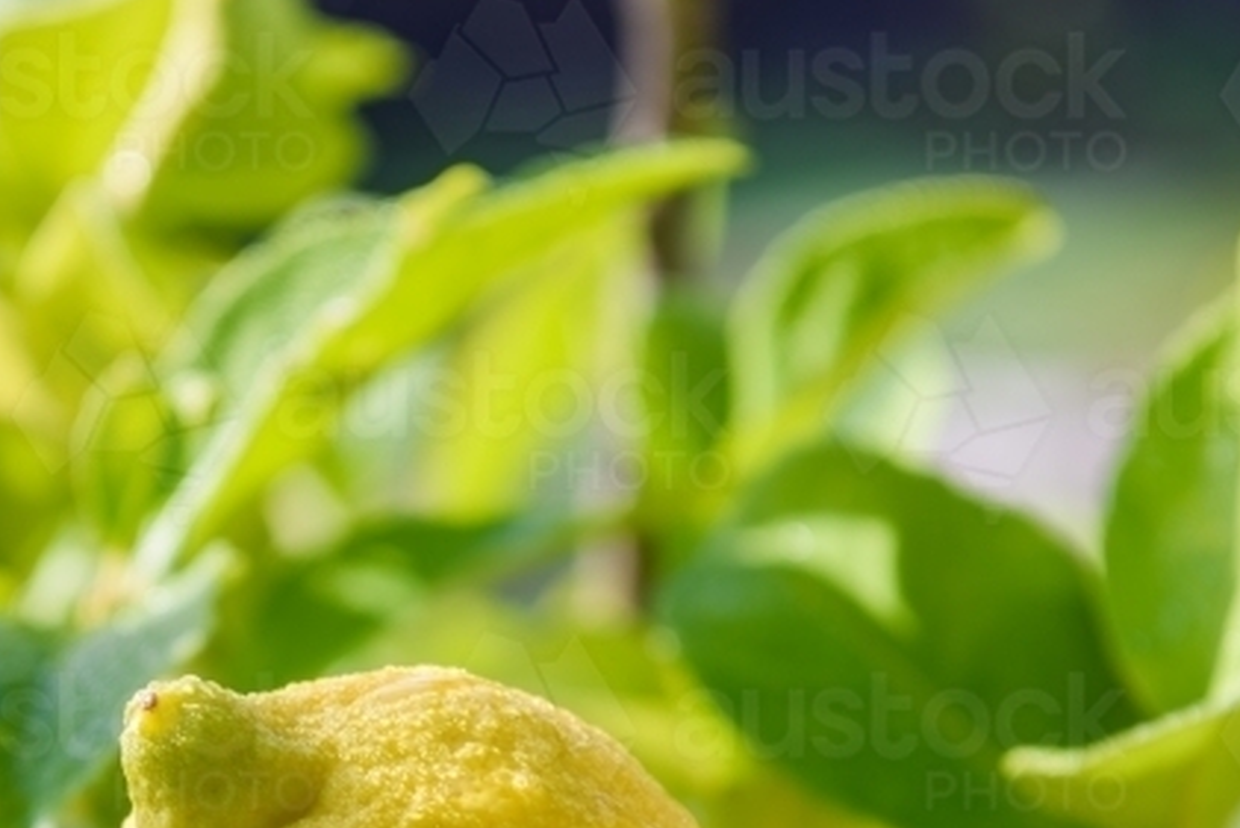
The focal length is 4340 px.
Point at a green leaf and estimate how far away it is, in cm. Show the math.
Pixel: (369, 313)
Edge pixels: (139, 537), (723, 142)
Apparent size = sqrt((723 - 139)^2 + (537 - 142)^2) = 705 px
Physical size: about 8.3 cm
Depth = focal length * physical size / apparent size = 4340 * 8.3 / 705 = 51.1 cm
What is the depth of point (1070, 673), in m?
0.54
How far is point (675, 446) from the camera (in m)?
0.61
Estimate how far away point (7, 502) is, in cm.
61.7
